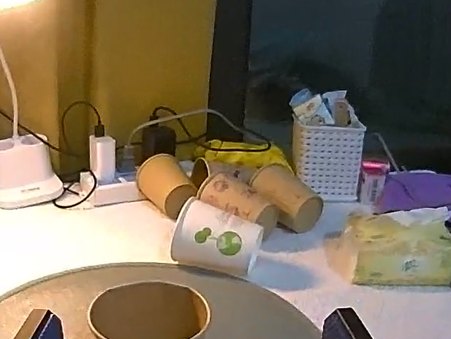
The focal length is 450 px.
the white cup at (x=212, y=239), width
The width across the white cup at (x=212, y=239) works out to 6.0 cm.
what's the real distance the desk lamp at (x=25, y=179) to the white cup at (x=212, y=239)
From the desk lamp at (x=25, y=179) to the white cup at (x=212, y=239) it is 32.4 cm.
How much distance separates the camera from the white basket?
The white basket has a depth from the camera of 62.8 cm.
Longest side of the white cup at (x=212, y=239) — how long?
The estimated length of the white cup at (x=212, y=239) is 8.6 cm.
